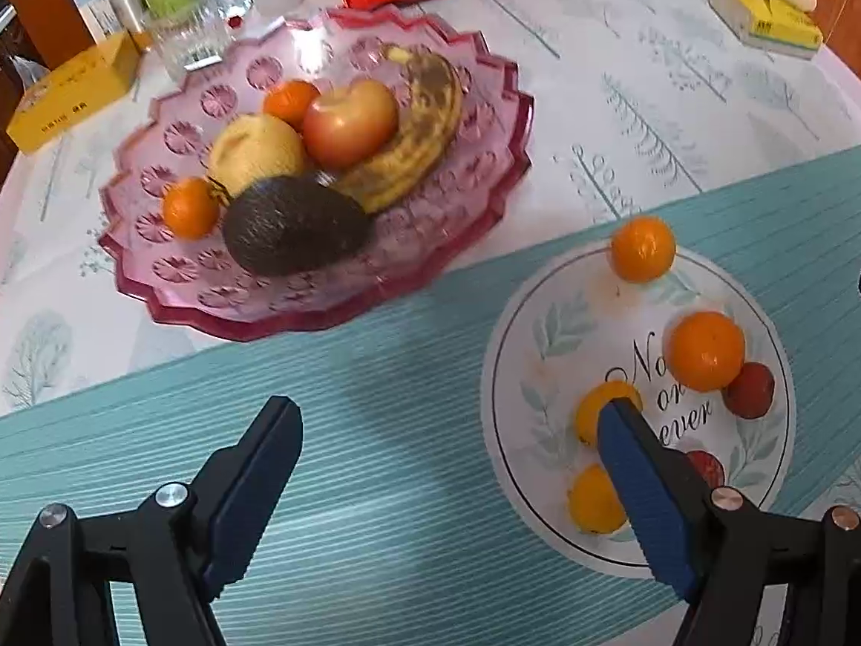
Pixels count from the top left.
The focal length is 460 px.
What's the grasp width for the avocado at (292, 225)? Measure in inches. 2.1 inches
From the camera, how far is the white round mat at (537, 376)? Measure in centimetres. 24.2 centimetres
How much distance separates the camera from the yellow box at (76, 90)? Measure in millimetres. 360 millimetres
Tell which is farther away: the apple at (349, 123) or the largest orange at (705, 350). the apple
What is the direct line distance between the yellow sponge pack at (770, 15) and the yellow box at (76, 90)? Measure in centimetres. 81.9 centimetres
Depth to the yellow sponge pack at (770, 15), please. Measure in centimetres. 37.1 centimetres
